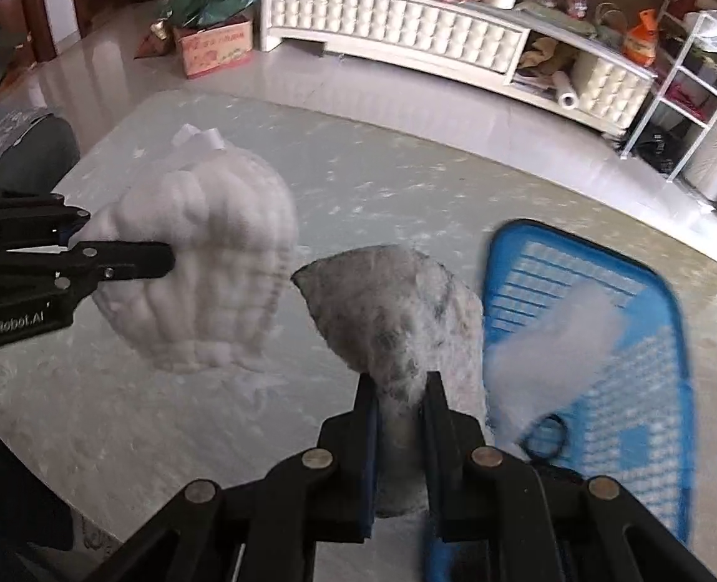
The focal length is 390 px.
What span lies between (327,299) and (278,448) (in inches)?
7.05

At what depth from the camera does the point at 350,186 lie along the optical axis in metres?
0.41

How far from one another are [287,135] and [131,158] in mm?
216

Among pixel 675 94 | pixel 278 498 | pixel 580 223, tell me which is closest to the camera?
pixel 278 498

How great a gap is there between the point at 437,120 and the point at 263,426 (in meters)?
1.29

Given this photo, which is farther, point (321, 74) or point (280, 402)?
point (321, 74)

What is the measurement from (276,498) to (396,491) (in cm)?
5.1

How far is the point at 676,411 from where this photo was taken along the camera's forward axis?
178 mm

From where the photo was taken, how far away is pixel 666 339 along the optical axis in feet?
0.70

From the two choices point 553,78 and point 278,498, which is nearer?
point 278,498

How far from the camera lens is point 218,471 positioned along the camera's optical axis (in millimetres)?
241

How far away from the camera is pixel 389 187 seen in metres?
0.42

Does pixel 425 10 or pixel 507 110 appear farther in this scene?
pixel 507 110

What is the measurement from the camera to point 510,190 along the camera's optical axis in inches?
17.27

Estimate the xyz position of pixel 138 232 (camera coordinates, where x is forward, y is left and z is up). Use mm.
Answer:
(148, 98, 25)

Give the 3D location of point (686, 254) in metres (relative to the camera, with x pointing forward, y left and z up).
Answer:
(0.416, -0.488, 0.053)

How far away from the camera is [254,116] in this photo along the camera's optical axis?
0.48 m

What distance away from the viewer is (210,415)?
0.26m

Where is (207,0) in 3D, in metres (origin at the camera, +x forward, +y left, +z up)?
(1.175, 0.680, 1.206)

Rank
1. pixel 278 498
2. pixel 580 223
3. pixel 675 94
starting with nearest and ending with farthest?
pixel 278 498
pixel 580 223
pixel 675 94

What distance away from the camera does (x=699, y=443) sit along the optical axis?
0.26m

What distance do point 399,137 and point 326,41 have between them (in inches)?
52.04

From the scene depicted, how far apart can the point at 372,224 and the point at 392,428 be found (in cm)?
30.0
